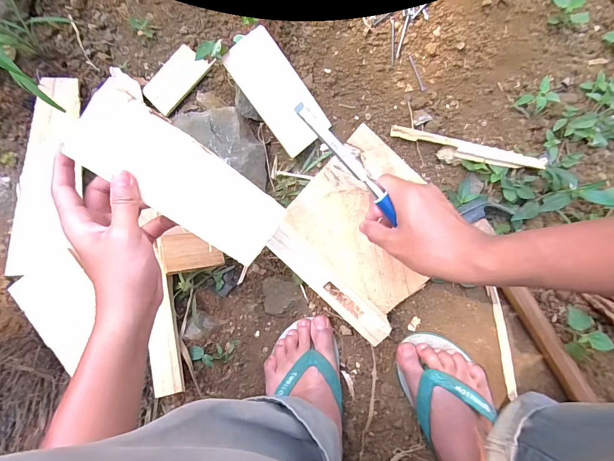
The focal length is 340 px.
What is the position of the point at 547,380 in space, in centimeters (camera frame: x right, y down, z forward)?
(30.6, 19.1, 43.2)

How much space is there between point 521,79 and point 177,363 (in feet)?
2.033

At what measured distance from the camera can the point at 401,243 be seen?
32.1 cm

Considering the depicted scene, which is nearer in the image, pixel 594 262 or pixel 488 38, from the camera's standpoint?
pixel 594 262

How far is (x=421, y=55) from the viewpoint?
450mm

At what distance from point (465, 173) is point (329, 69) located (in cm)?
24.2

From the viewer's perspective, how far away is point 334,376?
0.447m

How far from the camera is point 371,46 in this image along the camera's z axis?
1.483ft

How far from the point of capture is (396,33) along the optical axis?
1.465ft

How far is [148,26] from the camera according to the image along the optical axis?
1.797ft

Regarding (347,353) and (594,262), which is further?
(347,353)

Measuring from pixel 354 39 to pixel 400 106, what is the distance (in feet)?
0.353

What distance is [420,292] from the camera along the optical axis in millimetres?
484

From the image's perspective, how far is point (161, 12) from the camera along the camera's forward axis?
21.58 inches

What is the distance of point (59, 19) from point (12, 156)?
0.239 meters

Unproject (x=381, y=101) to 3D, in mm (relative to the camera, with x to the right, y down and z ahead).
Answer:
(102, -177, 464)

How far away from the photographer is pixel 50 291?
475 mm

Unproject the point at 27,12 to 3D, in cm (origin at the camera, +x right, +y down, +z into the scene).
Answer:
(-44.5, -34.8, 54.0)

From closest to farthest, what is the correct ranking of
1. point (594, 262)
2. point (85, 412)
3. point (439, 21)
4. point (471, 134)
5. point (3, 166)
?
point (594, 262) < point (85, 412) < point (439, 21) < point (471, 134) < point (3, 166)

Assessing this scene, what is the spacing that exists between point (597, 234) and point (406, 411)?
1.167 feet

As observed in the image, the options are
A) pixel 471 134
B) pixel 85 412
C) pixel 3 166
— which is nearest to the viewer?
pixel 85 412

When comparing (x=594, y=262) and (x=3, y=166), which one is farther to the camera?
(x=3, y=166)

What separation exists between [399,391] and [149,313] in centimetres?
34.9
